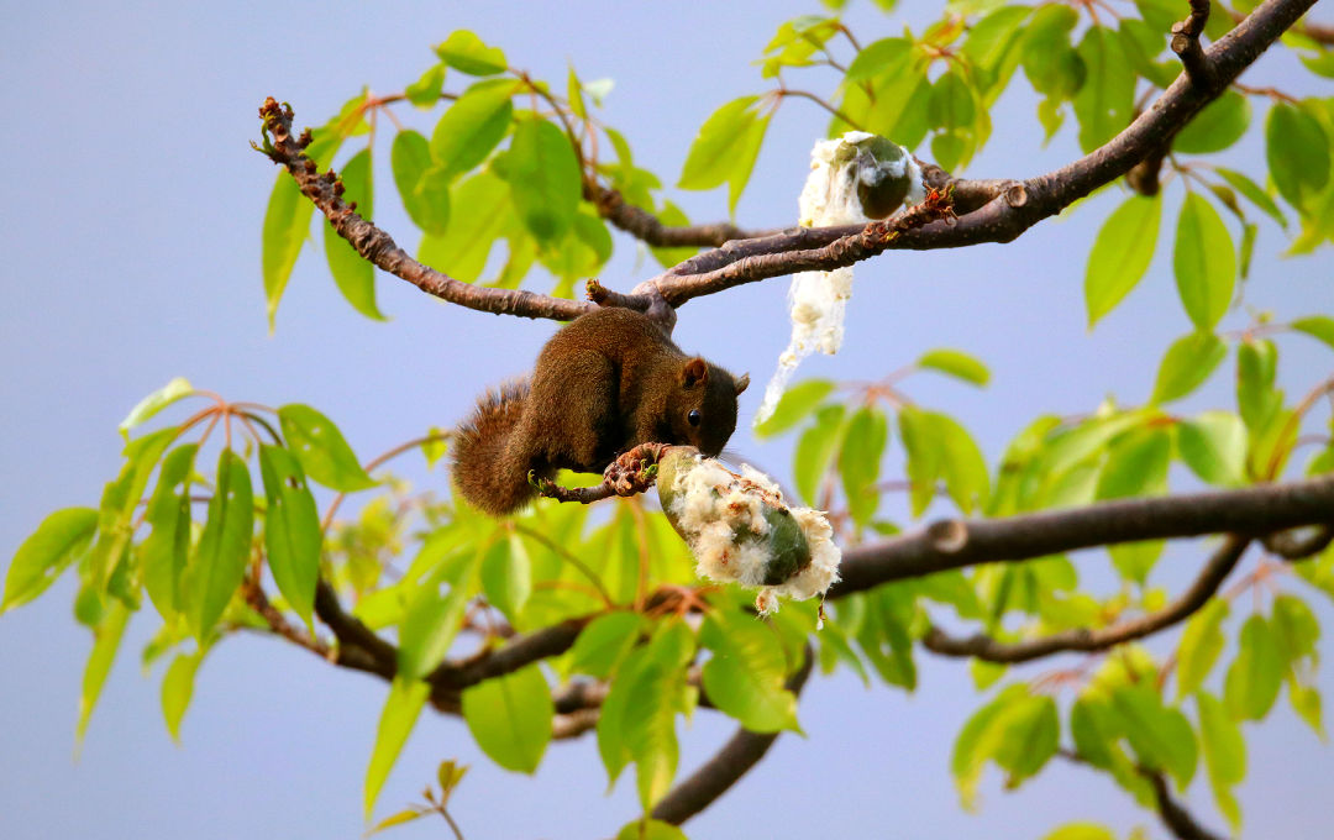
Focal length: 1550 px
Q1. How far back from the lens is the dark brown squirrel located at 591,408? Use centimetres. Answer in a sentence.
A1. In camera coordinates, the dark brown squirrel located at 591,408 has a depth of 89.8 cm.

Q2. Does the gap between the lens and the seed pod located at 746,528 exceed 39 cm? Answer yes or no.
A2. Yes.

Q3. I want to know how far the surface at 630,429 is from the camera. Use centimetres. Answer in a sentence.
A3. From where the picture was taken, the surface at 630,429 is about 91.9 cm away.

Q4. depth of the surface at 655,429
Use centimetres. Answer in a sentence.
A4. The distance from the camera to the surface at 655,429 is 90.4 cm.

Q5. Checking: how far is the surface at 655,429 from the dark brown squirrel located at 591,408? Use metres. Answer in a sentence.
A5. Measured point to point, the surface at 655,429 and the dark brown squirrel located at 591,408 are 0.039 m apart.

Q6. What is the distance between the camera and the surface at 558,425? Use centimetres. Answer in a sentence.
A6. The camera is separated from the surface at 558,425 by 91.4 cm.

